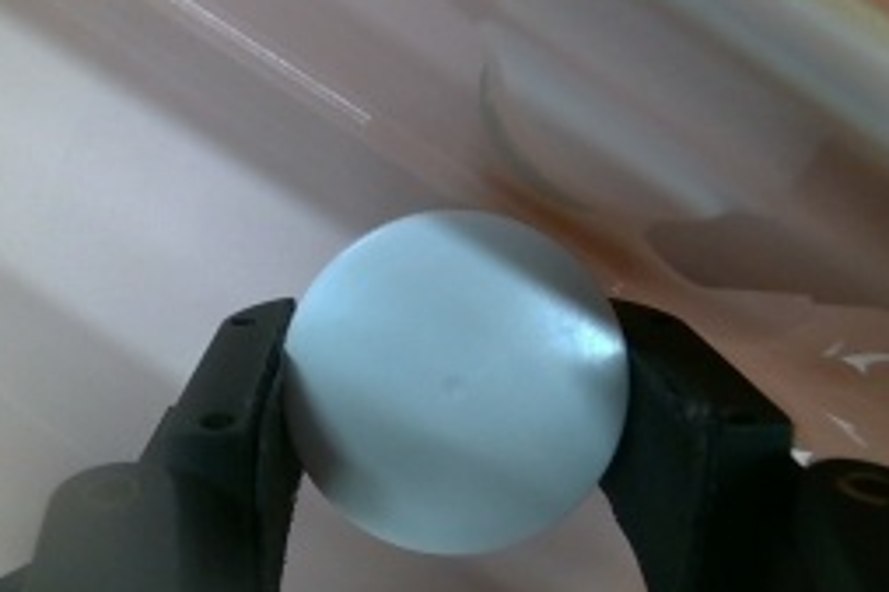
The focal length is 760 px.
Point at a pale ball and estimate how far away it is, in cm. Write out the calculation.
Pixel: (456, 380)
Edge pixels: (456, 211), (456, 555)
Size in pixels = 555 - 211 = 344 px
True size ≈ 4.0 cm
Depth = focal length · true size / size in pixels = 760 · 4.0 / 344 = 8.8 cm
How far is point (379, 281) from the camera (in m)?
0.09
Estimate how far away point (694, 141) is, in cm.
14.7
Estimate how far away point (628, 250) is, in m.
0.15
